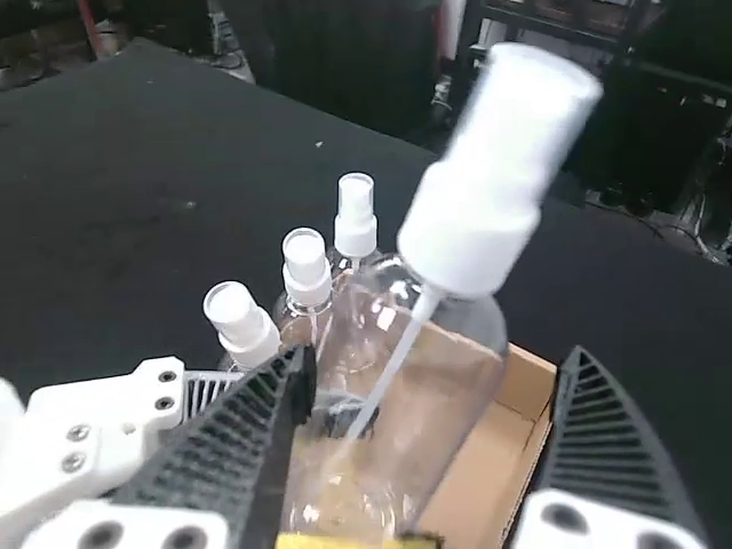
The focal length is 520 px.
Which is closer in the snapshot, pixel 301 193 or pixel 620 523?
pixel 620 523

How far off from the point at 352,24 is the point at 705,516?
80.3 cm

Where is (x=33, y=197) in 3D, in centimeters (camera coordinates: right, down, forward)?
(-27.5, -6.1, 43.8)

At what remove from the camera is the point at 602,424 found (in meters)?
0.09

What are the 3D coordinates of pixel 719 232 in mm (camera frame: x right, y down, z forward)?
(979, -99, 1408)

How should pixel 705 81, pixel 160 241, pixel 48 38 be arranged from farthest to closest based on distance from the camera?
pixel 48 38 → pixel 705 81 → pixel 160 241

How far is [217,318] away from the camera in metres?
0.19

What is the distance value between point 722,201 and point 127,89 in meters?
1.59

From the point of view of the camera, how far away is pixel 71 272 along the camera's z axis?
383 millimetres

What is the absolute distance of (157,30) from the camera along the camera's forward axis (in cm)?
185.7

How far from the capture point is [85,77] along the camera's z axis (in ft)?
1.87

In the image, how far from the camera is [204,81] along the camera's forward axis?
0.57m

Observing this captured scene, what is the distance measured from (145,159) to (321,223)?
0.603 ft

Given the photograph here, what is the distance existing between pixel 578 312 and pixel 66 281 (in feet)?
1.22

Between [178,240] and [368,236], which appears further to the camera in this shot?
[178,240]

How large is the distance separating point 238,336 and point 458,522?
0.17 metres

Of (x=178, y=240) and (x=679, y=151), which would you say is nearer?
(x=178, y=240)

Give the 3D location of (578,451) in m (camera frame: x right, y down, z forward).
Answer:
(0.038, 0.031, 0.089)

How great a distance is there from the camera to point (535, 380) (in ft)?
0.97

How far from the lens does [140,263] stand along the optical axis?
391mm

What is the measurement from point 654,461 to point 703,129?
1.59 m

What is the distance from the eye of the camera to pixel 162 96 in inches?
21.62

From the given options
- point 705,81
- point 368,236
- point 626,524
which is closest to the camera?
point 626,524
